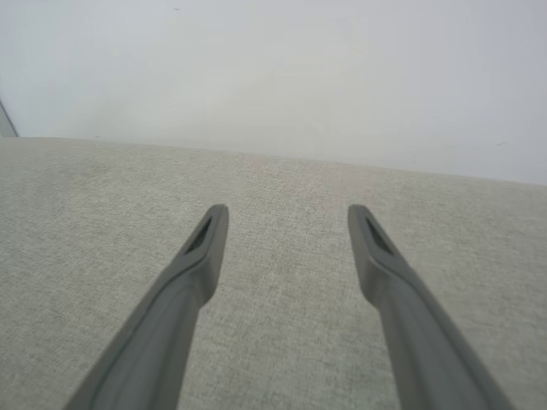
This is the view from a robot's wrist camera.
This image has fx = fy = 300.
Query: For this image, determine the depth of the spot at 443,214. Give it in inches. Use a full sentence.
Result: The z-distance from the camera to the spot at 443,214 is 8.7 inches.
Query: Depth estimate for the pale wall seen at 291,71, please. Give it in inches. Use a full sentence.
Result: Looking through the camera, the pale wall seen at 291,71 is about 17.3 inches away.
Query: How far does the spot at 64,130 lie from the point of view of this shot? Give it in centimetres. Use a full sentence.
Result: Relative to the camera, the spot at 64,130 sits at a depth of 68.6 centimetres.
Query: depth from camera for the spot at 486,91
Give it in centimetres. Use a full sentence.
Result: Along the camera's viewing axis, the spot at 486,91 is 36.8 centimetres out.
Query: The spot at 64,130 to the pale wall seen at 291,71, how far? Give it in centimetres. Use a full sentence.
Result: The distance separating the spot at 64,130 and the pale wall seen at 291,71 is roughly 55.9 centimetres.
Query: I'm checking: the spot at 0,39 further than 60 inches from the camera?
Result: No
